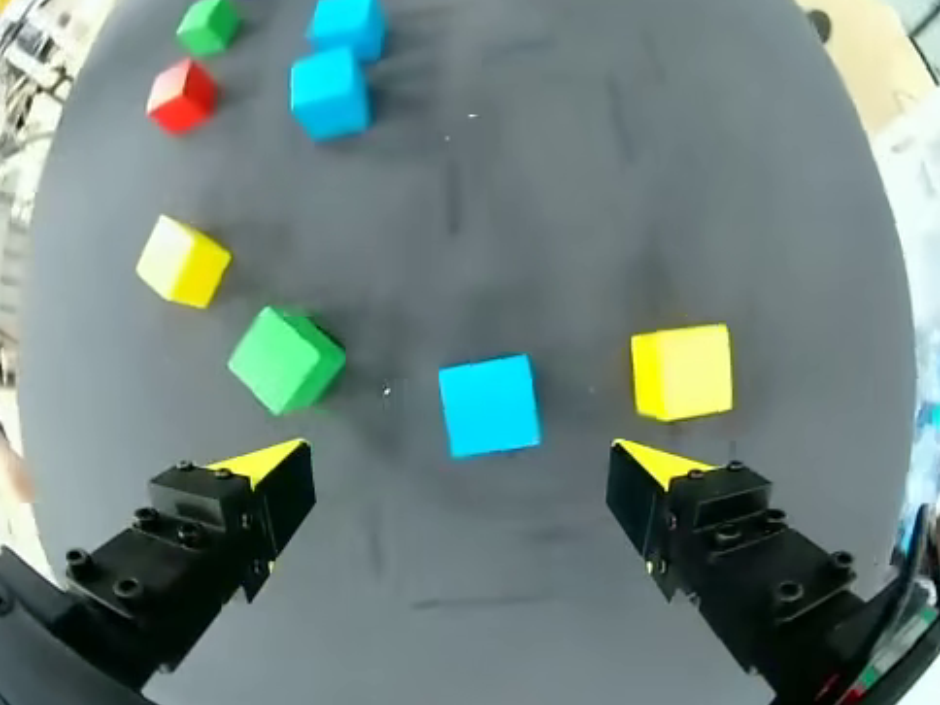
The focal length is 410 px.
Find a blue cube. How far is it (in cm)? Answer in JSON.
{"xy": [492, 404], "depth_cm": 13.0}
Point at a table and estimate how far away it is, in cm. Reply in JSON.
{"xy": [657, 142], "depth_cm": 17.4}
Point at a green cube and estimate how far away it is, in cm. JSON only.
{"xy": [290, 356], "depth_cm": 13.5}
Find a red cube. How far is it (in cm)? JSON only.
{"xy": [181, 96], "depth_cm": 16.0}
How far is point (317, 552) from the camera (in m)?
0.153
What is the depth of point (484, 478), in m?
0.156
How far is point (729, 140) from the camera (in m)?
0.173
